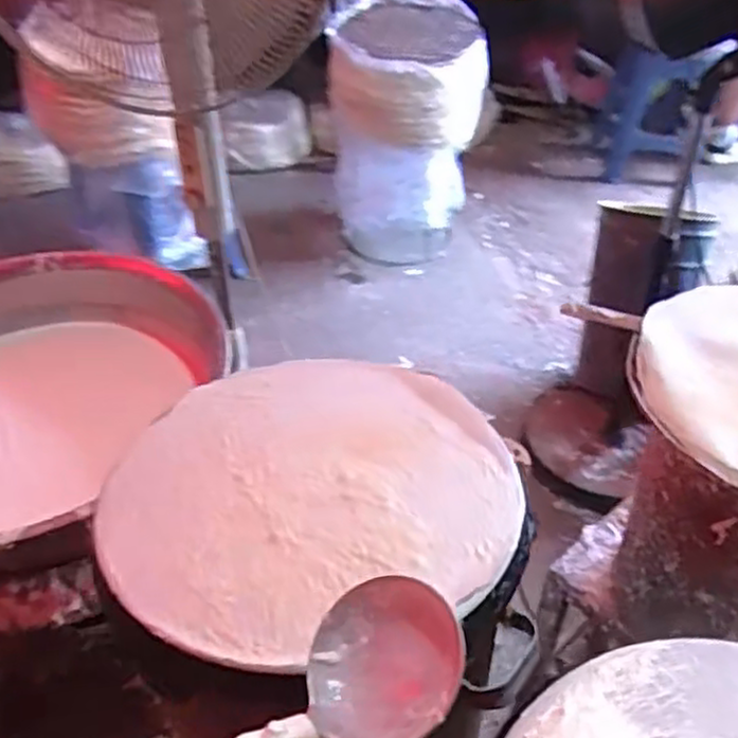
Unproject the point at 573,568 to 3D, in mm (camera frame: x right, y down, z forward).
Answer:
(299, 293, 1107)

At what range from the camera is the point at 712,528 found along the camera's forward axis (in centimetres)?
81.9

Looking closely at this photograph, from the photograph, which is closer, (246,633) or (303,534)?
(246,633)

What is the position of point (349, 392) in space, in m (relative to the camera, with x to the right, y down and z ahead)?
(-0.019, 0.027, 0.828)

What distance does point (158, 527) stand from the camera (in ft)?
2.24

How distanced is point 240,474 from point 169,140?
1.45m

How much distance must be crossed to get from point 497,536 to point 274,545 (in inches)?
7.71

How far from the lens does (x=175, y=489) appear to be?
71.7cm

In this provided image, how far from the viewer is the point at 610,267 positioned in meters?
2.01

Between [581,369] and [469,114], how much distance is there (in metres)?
0.85

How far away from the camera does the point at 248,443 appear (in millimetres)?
770

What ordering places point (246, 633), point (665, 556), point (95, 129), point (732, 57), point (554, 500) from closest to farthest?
point (246, 633) < point (665, 556) < point (732, 57) < point (554, 500) < point (95, 129)

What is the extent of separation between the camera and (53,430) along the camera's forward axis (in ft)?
3.93

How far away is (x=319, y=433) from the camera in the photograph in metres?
0.77

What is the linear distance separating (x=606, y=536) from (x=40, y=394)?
87.2cm

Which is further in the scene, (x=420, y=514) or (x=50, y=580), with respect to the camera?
(x=50, y=580)

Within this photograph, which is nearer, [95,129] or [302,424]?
[302,424]

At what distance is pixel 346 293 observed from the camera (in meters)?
2.46

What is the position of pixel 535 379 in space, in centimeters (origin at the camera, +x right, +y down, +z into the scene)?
(47.2, 3.4, 218.6)

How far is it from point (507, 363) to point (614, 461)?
1.693ft

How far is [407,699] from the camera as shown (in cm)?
43.5

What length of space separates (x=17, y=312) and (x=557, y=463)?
117.5 centimetres

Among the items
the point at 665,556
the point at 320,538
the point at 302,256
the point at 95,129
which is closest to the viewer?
the point at 320,538
